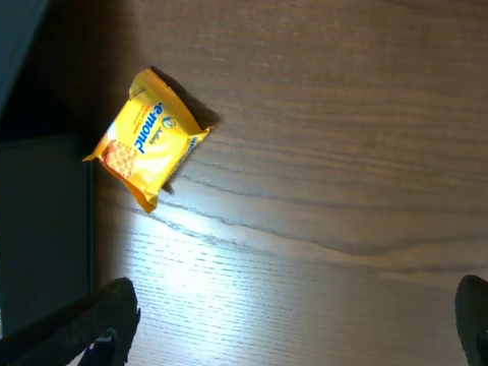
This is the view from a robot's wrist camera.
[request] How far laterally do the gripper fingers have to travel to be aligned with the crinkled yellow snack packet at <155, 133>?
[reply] 91 mm left, approximately.
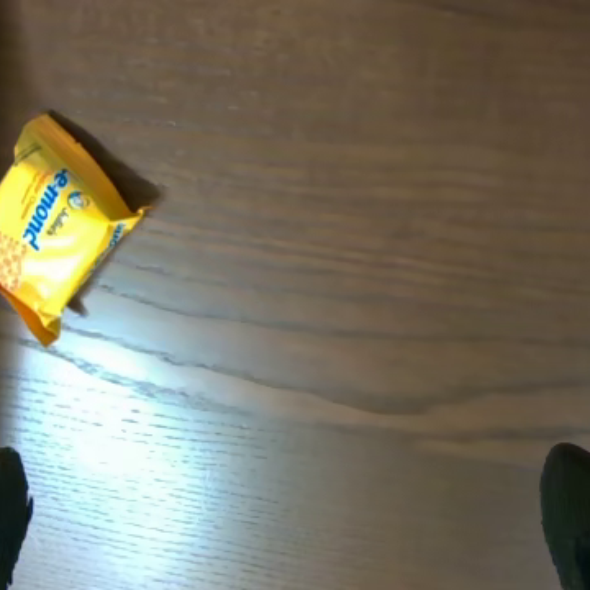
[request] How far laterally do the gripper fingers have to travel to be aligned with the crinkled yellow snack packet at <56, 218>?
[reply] 91 mm left, approximately.
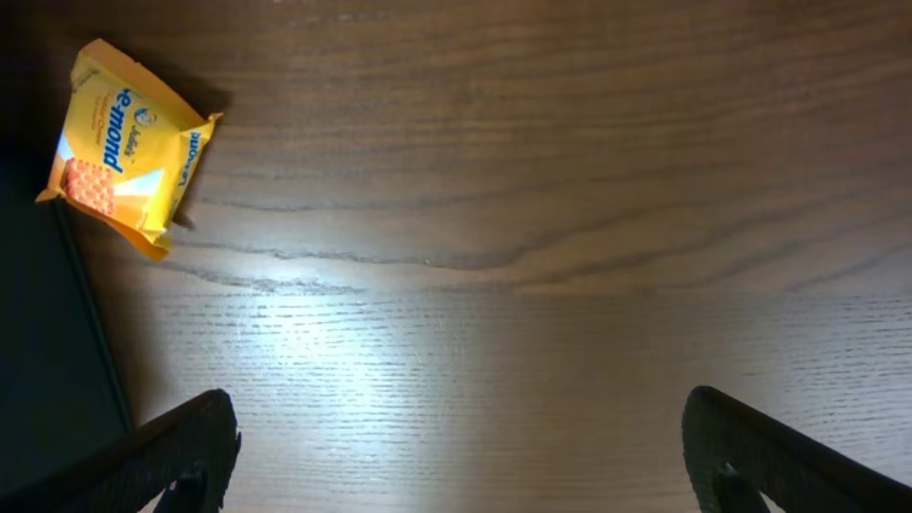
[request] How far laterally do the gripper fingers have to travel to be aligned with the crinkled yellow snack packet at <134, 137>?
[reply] 138 mm left, approximately.
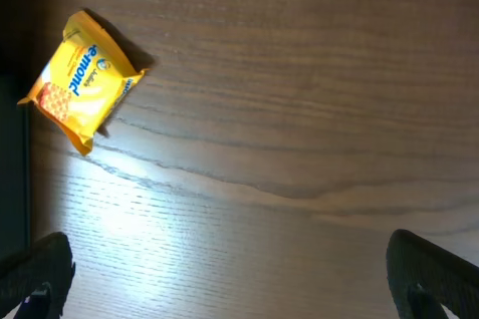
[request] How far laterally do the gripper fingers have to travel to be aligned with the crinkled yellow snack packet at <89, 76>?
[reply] 89 mm left, approximately.
